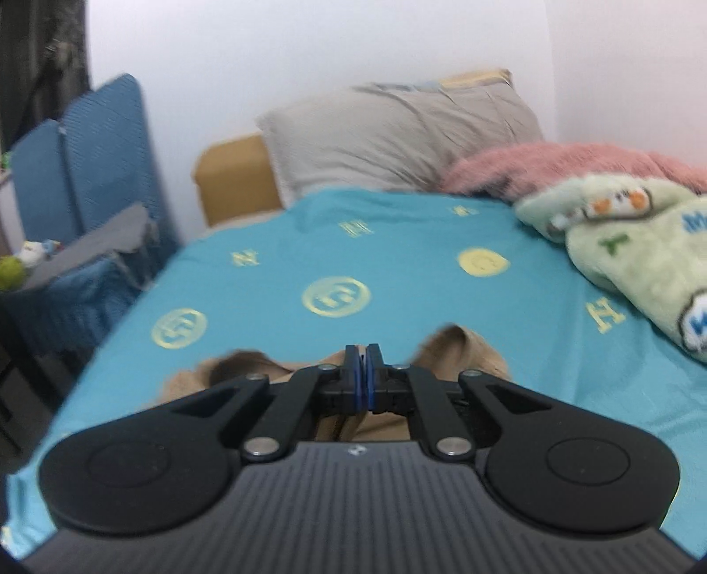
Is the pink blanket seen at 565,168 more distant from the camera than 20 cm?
Yes.

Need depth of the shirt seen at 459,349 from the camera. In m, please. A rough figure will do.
Approximately 0.22 m.

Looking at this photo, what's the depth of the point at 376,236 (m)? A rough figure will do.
Its depth is about 0.52 m.

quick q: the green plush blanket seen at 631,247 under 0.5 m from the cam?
Yes.

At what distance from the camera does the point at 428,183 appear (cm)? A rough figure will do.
Its depth is about 67 cm.

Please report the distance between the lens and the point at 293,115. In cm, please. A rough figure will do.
The point at 293,115 sits about 69 cm away.

